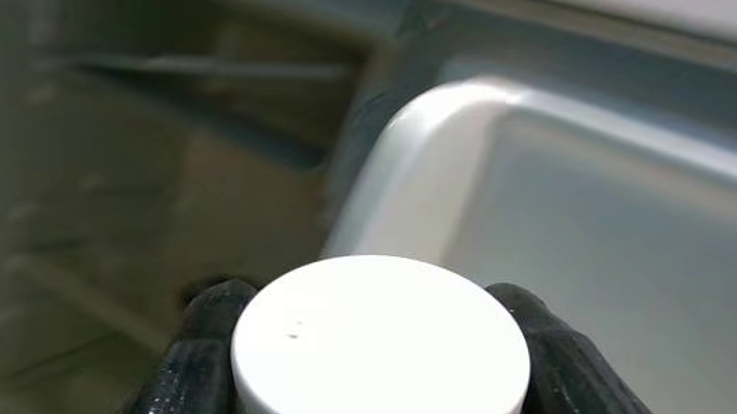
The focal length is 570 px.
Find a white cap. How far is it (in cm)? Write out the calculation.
Pixel: (381, 368)
Edges: (240, 402), (521, 402)
Apparent size = 521 − 240 = 281 px
Actual size ≈ 3.2 cm
Depth = focal length × actual size / apparent size = 570 × 3.2 / 281 = 6.5 cm
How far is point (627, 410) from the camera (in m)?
0.062
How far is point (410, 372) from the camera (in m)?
0.066
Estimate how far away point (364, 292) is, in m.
0.078
